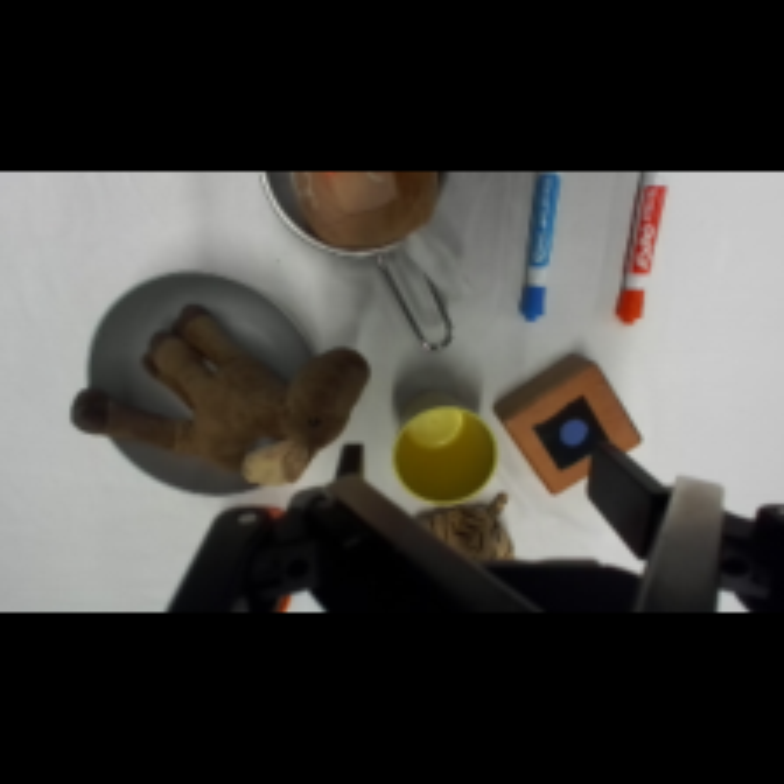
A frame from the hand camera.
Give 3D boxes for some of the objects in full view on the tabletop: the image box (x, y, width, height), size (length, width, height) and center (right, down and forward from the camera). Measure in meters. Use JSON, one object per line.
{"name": "red marker", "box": [616, 172, 52, 154], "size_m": [0.117, 0.021, 0.015], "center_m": [0.204, -0.117, 0.350]}
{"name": "wooden block", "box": [497, 354, 143, 140], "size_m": [0.094, 0.091, 0.037], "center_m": [0.152, 0.026, 0.377]}

